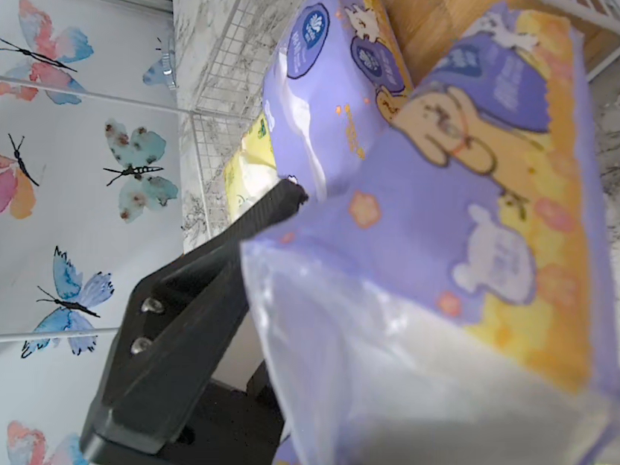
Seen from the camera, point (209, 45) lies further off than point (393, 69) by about 0.351 m.
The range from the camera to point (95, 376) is 0.702 m.
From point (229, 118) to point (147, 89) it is 0.291 m.
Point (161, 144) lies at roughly 0.806 m from the camera.
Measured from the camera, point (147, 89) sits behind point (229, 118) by 0.221 m.
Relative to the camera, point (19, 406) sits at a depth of 0.650 m.
